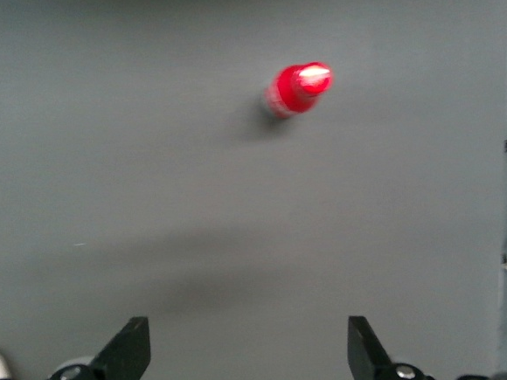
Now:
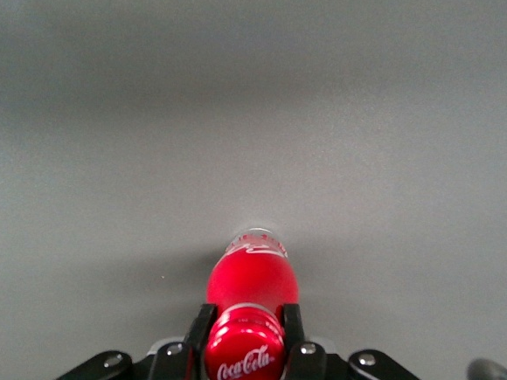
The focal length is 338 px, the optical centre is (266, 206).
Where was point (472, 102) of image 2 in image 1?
out of view
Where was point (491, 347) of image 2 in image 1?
[435, 151]
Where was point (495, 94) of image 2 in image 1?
out of view
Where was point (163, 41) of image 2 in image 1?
out of view
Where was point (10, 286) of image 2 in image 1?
[143, 118]
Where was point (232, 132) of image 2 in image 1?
[284, 13]
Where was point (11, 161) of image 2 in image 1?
[139, 31]
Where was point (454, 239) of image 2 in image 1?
[416, 85]
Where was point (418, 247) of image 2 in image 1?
[395, 90]
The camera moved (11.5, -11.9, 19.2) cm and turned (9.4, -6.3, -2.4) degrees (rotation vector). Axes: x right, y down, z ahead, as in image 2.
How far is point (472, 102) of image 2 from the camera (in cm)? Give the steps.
In image 1: out of view, so can't triangulate
Depth by eye ≈ 29.5 cm
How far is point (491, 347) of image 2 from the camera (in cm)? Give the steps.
In image 1: (435, 151)
Lens distortion: small
Corrected for the turn = (435, 151) rotated by (-9.4, 6.3, 2.4) degrees = (483, 214)
Shift in y = 214 - 347 = -133 px
Pixels from centre = 214 - 206 = 8 px
Depth = (focal length * move down - pixels from centre * move ahead) / shift = (338 * (-11.9) - 8 * 19.2) / (-133) = (-4022.2 - 153.6) / (-133) = -4175.8 / (-133) = 31.4 cm
